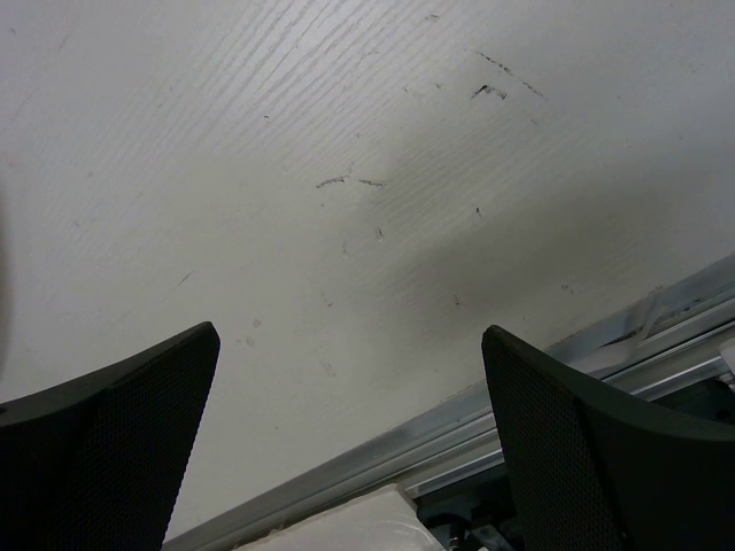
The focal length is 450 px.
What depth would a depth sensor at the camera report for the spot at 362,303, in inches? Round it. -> roughly 10 inches
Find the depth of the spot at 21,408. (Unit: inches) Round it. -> roughly 3 inches
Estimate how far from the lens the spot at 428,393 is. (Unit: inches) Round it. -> roughly 10 inches
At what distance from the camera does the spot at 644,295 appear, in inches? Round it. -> roughly 9 inches
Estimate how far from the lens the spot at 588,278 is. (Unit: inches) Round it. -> roughly 9 inches
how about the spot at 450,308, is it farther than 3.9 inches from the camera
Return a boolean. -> true
